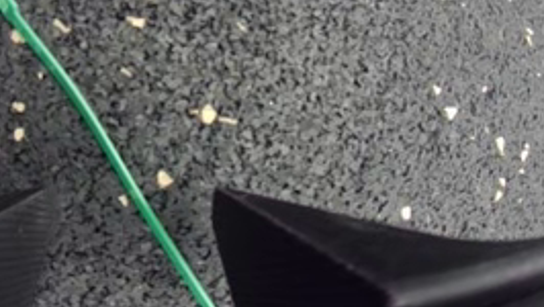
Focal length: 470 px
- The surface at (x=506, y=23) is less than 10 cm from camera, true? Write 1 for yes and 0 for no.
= 0
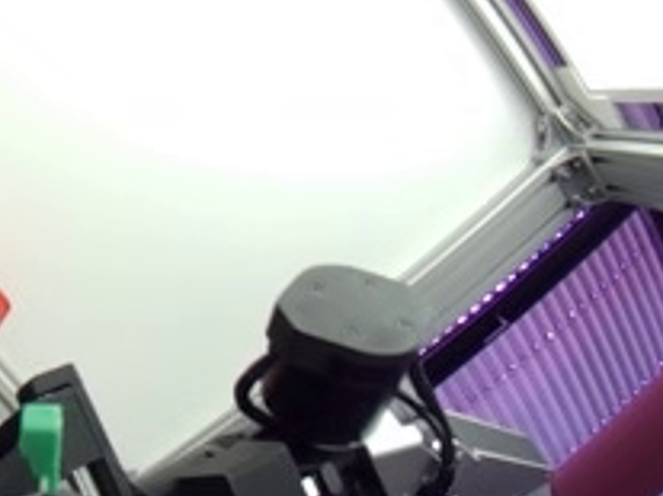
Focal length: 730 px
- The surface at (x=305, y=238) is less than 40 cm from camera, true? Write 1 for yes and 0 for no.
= 0
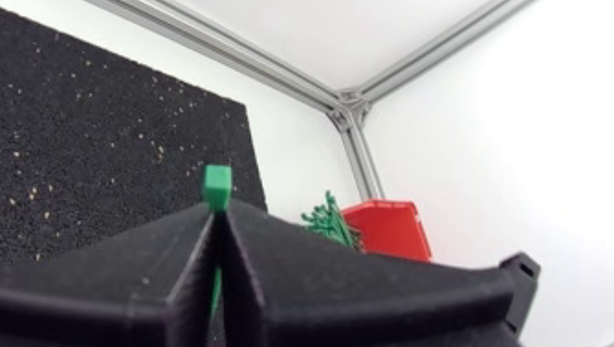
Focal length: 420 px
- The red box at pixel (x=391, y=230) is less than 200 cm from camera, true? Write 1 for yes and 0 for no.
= 1
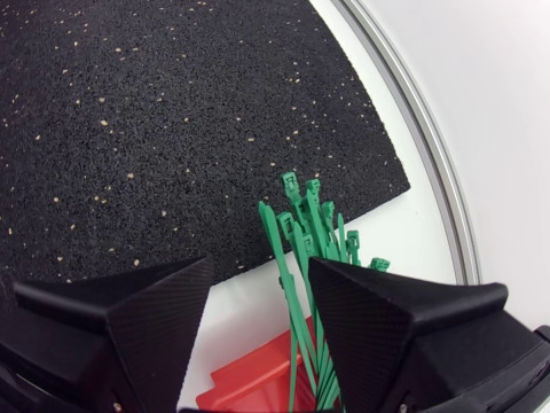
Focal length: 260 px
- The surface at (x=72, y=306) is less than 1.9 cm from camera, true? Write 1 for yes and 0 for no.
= 0
